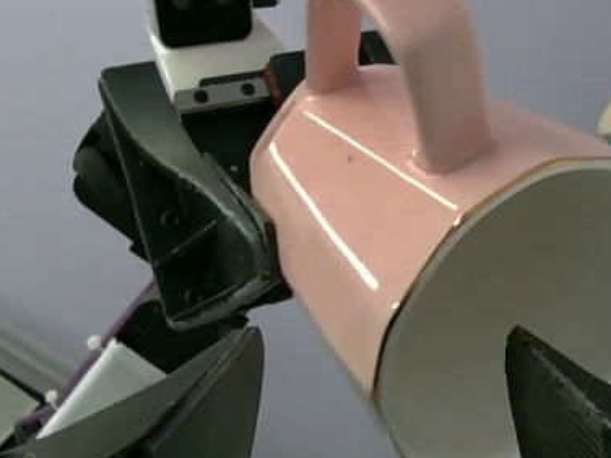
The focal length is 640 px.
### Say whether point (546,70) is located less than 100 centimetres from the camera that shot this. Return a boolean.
true

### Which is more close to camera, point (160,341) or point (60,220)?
point (160,341)

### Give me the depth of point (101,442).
8.5 centimetres

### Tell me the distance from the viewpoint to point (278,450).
82.5 centimetres

